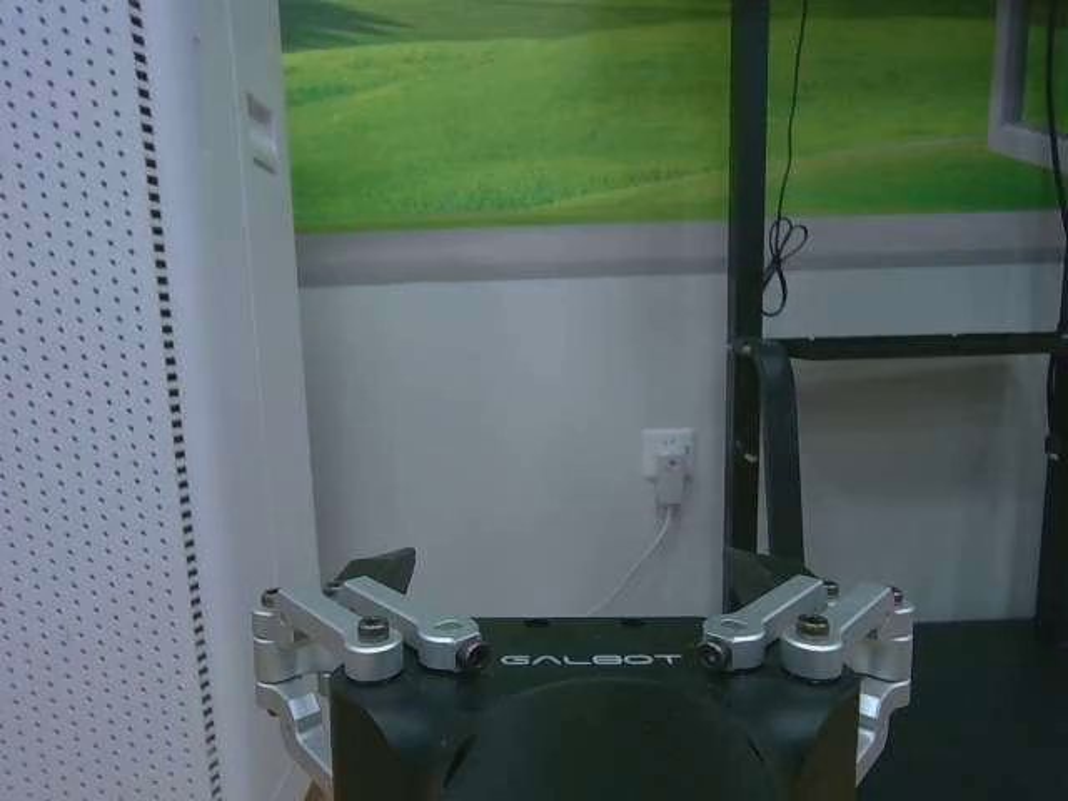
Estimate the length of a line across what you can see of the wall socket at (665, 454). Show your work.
Physical span ≈ 8.4 cm
Edges: (643, 454), (693, 454)
Span in pixels = 693 - 643 = 50 px
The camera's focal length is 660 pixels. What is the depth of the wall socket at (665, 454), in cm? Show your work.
Distance = focal length · physical span / span in pixels = 660 · 8.4 / 50 = 110.9 cm
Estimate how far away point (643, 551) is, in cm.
114.2
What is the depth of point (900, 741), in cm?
82.0
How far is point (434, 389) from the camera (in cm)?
110.3
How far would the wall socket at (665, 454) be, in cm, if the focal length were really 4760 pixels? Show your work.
Distance = focal length · physical span / span in pixels = 4760 · 8.4 / 50 = 799.7 cm
